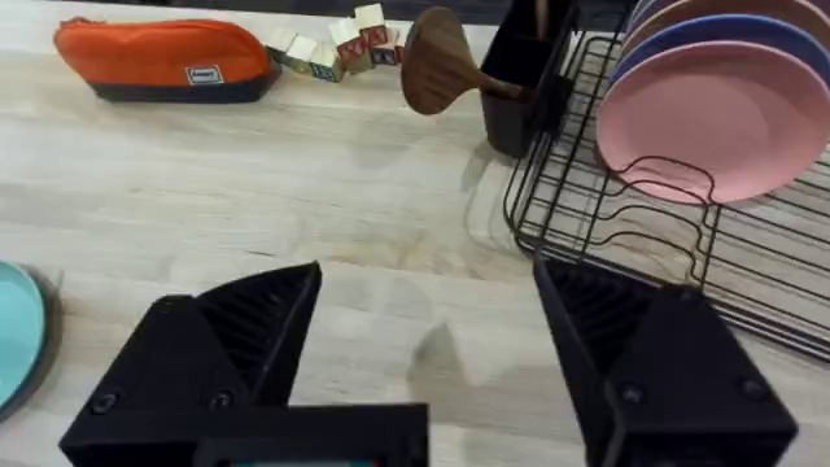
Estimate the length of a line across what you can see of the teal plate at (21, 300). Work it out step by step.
Physical span ≈ 12.1 cm
Edge pixels: (23, 271), (23, 392)
Span in the image = 392 − 271 = 121 px
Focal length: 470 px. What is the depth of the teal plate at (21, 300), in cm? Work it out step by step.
Distance from the camera = focal length × physical span / span in the image = 470 × 12.1 / 121 = 47.0 cm
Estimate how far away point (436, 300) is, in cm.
46.8
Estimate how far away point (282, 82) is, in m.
0.574
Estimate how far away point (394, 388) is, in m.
0.443
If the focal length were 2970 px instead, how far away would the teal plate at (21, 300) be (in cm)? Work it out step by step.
Distance from the camera = focal length × physical span / span in the image = 2970 × 12.1 / 121 = 297.0 cm
